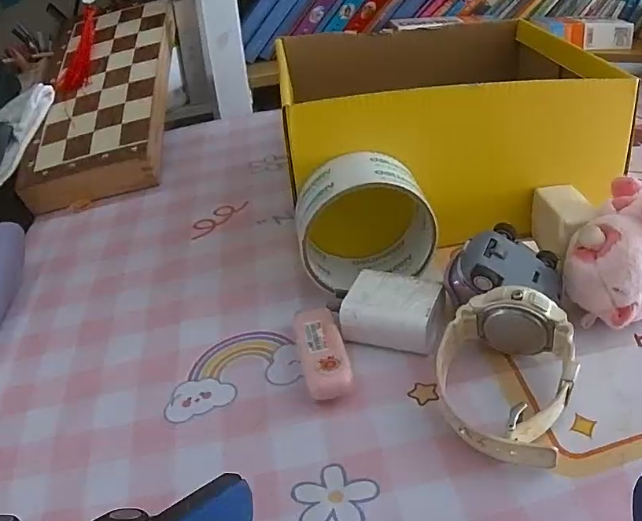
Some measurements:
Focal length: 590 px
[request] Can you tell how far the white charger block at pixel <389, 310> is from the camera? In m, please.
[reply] roughly 0.316 m
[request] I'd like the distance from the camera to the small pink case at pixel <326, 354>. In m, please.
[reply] roughly 0.303 m
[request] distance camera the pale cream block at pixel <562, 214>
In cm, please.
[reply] roughly 35.2 cm
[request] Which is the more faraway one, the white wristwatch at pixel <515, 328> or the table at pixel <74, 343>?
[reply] the table
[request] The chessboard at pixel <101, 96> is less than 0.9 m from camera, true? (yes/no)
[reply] yes
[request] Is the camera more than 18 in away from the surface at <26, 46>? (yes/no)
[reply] yes
